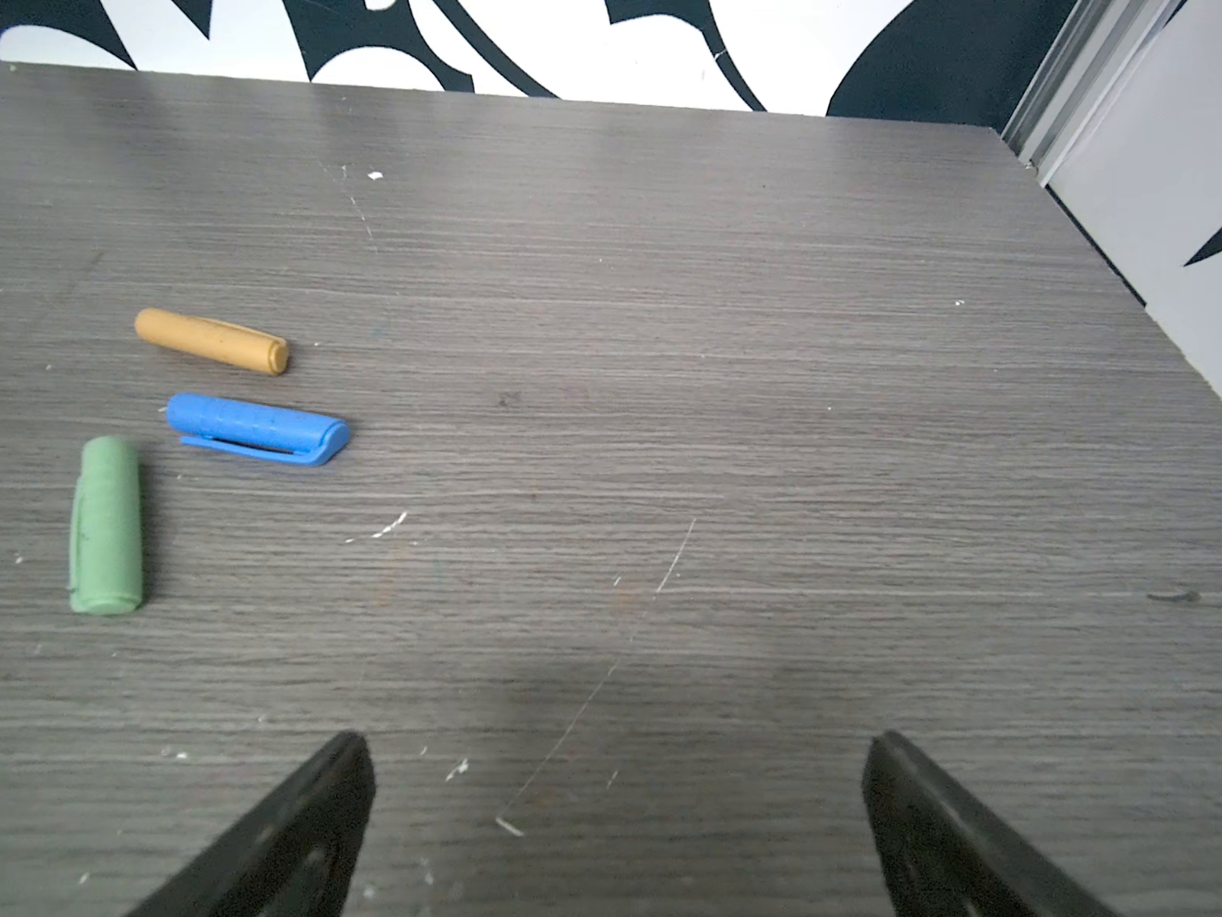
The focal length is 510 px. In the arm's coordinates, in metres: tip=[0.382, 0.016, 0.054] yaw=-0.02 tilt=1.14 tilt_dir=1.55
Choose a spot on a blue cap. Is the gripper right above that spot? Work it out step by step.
Blue cap: at (294, 437)
Spot straight below the gripper: (612, 795)
Error right in the picture ≈ -0.108 m
Error up in the picture ≈ 0.096 m
Picture right, in the arm's axes = (cos(yaw), sin(yaw)) = (cos(-0.02), sin(-0.02)) = (1.000, -0.020)
Picture up, in the arm's axes = (-sin(yaw), cos(yaw)) = (0.020, 1.000)
Move = error right × picture right + error up × picture up = -0.108 × (1.000, -0.020) + 0.096 × (0.020, 1.000) = (-0.106, 0.098) m
Target = tip + move = (0.382, 0.016) + (-0.106, 0.098) = (0.276, 0.114) m
Distance to move = √((-0.106)² + 0.098²) = 0.144 m
Lined up (within 0.02 m)? 0.144 ≥ 0.02, so no
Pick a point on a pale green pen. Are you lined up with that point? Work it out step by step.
Pale green pen: at (106, 555)
Spot straight below the gripper: (612, 795)
Error right in the picture ≈ -0.145 m
Error up in the picture ≈ 0.054 m
Picture right, in the arm's axes = (cos(yaw), sin(yaw)) = (cos(-0.02), sin(-0.02)) = (1.000, -0.020)
Picture up, in the arm's axes = (-sin(yaw), cos(yaw)) = (0.020, 1.000)
Move = error right × picture right + error up × picture up = -0.145 × (1.000, -0.020) + 0.054 × (0.020, 1.000) = (-0.144, 0.057) m
Target = tip + move = (0.382, 0.016) + (-0.144, 0.057) = (0.238, 0.073) m
Distance to move = √((-0.144)² + 0.057²) = 0.155 m
Lined up (within 0.02 m)? 0.155 ≥ 0.02, so no
